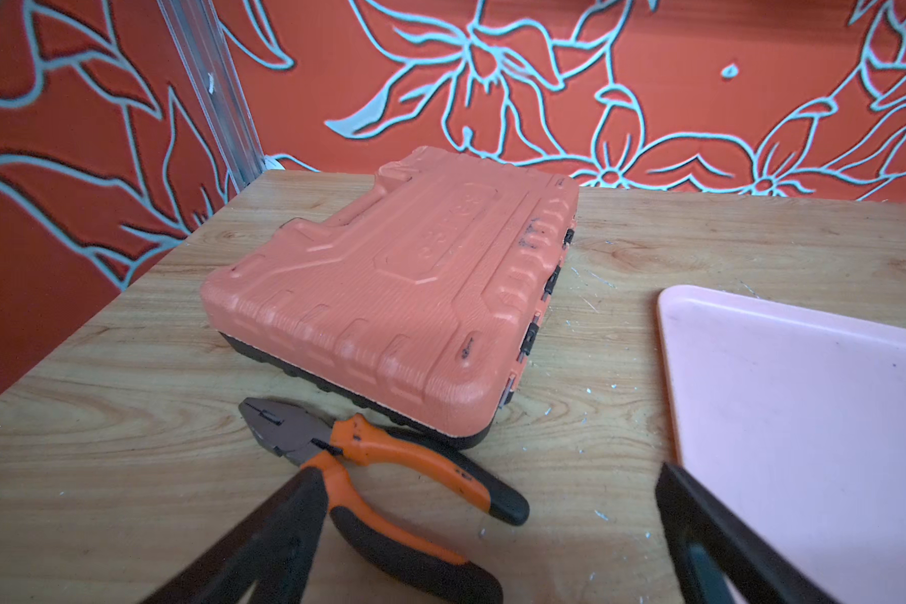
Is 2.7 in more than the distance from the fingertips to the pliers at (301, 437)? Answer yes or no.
No.

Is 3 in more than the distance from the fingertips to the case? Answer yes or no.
No.

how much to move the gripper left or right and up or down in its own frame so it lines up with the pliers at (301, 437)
4.0 in left, then 2.4 in down.

